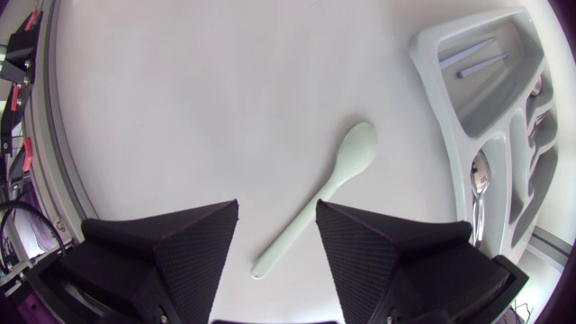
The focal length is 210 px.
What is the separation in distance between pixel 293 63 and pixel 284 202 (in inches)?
3.61

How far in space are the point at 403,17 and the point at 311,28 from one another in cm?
8.3

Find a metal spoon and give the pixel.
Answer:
(476,175)

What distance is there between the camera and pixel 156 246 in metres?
0.04

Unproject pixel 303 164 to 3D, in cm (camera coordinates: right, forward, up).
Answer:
(1.5, 13.2, -0.8)

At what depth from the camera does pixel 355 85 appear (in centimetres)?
12.5

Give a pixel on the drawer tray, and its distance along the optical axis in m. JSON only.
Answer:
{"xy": [432, 81], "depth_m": 0.095}

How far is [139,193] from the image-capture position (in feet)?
0.44

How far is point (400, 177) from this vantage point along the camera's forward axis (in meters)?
0.13

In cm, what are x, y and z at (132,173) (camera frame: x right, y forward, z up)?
(-11.8, 13.3, -1.7)

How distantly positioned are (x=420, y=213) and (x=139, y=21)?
291 mm

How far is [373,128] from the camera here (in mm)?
129

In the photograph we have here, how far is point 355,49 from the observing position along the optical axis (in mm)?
122

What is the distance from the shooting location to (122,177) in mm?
134

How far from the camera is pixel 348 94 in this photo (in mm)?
126

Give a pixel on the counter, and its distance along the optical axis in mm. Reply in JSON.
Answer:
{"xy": [180, 107], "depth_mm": 127}

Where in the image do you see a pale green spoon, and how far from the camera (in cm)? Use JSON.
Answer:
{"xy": [328, 188], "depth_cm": 13.3}

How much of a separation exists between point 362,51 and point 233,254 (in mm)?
176
